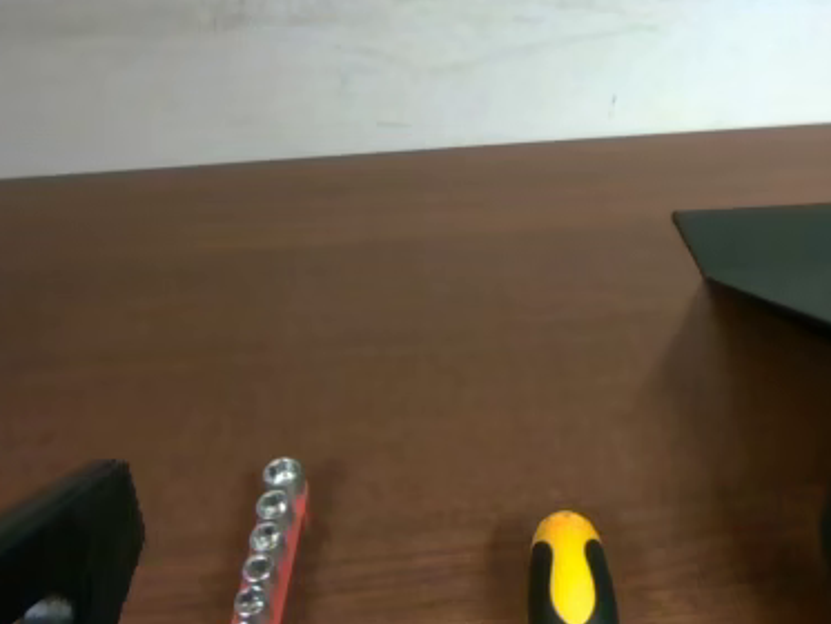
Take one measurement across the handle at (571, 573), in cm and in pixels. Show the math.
Actual size ≈ 2.6 cm
Edges: (531, 573), (609, 573)
Apparent size = 609 - 531 = 78 px
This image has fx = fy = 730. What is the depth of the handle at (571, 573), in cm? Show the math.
Depth = focal length · actual size / apparent size = 730 · 2.6 / 78 = 24.3 cm
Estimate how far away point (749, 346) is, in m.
0.380
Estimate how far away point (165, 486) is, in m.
0.312
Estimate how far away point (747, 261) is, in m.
0.444
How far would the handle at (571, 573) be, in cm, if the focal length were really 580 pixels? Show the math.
Depth = focal length · actual size / apparent size = 580 · 2.6 / 78 = 19.3 cm
